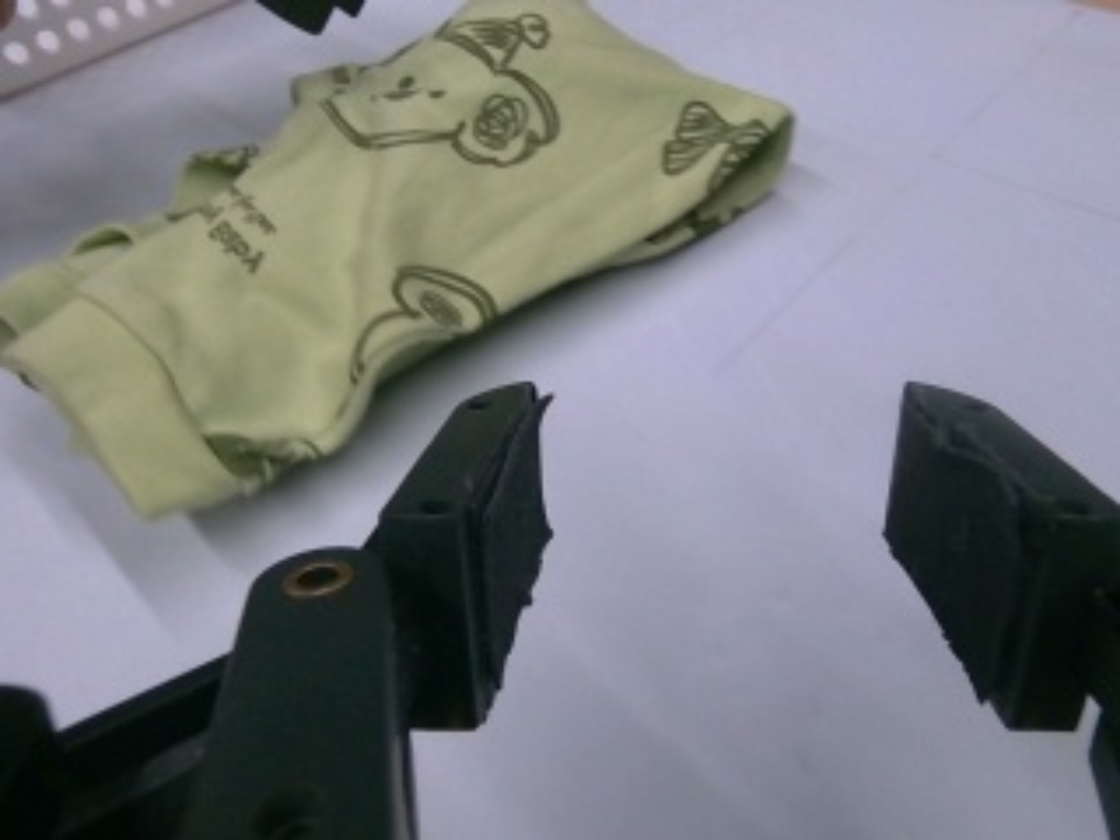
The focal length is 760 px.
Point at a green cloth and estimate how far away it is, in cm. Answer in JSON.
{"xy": [495, 166], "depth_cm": 23.1}
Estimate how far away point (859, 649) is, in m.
0.16
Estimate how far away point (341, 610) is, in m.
0.06
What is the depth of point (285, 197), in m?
0.22
